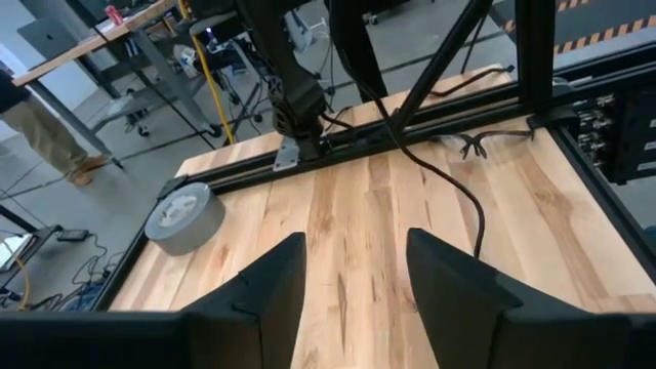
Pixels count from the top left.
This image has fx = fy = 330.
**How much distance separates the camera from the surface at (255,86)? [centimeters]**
Looks like 294.5 cm.

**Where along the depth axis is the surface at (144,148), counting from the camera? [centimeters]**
Somewhere near 321.1 cm.

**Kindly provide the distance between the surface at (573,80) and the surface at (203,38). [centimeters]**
Approximately 86.1 cm.

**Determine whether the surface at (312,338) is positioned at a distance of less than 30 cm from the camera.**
no

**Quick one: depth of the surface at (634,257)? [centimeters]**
Roughly 31.5 cm from the viewpoint.

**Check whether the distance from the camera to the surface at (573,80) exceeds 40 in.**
no

